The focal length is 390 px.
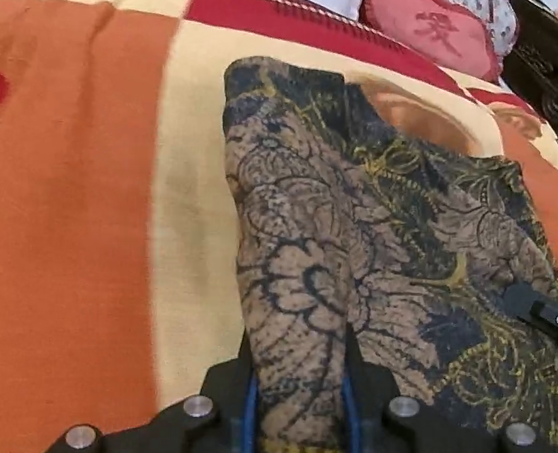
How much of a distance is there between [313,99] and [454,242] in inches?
4.07

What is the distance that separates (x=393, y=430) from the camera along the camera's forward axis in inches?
2.83

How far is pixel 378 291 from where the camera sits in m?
0.152

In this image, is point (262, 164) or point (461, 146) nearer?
point (262, 164)

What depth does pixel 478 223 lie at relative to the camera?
200 millimetres

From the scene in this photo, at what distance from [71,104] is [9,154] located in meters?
0.044

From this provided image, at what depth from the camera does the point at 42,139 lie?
16.2 centimetres

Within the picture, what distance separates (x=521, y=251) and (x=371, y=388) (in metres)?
0.168

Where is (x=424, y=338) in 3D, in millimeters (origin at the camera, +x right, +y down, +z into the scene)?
(59, 46, 145)

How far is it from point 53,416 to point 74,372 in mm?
20

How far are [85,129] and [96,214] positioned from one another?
48 millimetres

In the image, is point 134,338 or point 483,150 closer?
point 134,338

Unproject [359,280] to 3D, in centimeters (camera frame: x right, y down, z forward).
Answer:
(3.3, 2.2, 15.3)

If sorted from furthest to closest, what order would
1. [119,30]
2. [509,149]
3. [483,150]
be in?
[509,149] > [483,150] > [119,30]

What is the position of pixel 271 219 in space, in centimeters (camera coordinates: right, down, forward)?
(-0.2, -0.2, 11.9)

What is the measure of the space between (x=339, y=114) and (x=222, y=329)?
0.400 ft

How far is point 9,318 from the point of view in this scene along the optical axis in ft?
0.399

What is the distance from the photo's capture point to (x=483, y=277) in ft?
0.601

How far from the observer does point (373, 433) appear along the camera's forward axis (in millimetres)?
73

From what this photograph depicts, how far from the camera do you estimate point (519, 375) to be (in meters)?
0.154

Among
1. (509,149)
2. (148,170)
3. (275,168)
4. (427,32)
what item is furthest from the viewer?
(427,32)

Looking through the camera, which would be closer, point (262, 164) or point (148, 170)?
point (262, 164)

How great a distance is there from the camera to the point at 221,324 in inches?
6.12
